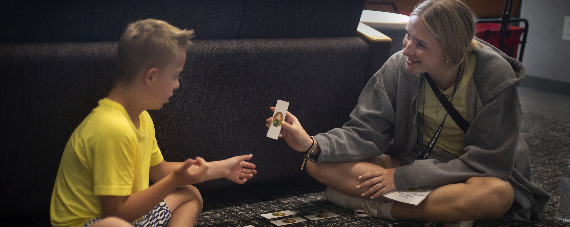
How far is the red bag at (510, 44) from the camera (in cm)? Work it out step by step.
Edge pixels: (475, 32), (519, 42)
Physical size ≈ 34.7 cm
Apparent size = √((519 - 475)² + (42 - 32)²) = 45 px
Focal length ≈ 450 px
Depth = focal length × physical size / apparent size = 450 × 34.7 / 45 = 347.0 cm
